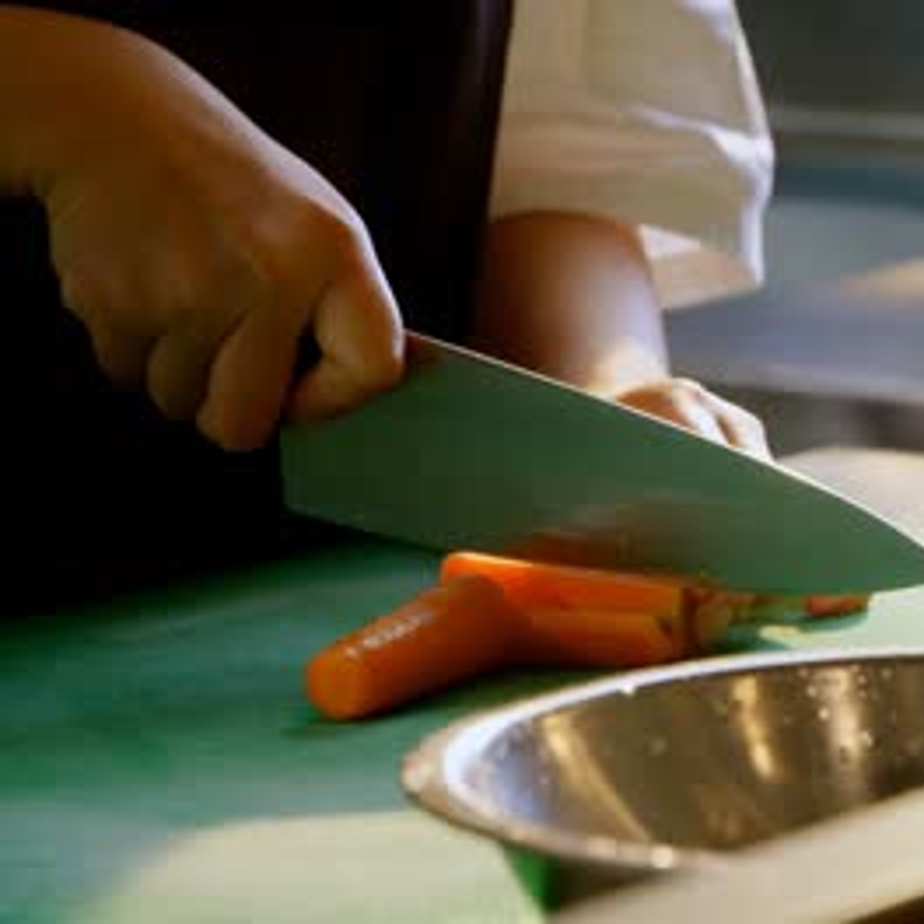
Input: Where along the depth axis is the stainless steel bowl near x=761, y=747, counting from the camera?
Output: 1.32 m
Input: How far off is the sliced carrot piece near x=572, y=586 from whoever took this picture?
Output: 1.79 m
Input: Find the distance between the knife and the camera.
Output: 1.76 m
